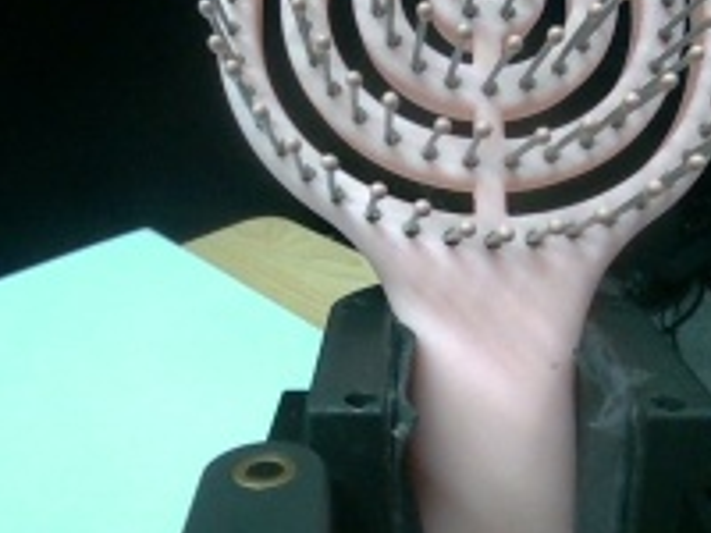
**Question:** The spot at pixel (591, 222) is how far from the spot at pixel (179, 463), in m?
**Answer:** 0.269

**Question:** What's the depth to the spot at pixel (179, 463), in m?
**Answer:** 0.317

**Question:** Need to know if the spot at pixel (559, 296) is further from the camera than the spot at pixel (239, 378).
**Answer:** No.

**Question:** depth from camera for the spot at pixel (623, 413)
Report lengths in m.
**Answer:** 0.072

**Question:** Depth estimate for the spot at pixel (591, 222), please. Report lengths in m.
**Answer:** 0.081

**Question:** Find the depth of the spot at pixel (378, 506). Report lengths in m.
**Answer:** 0.073

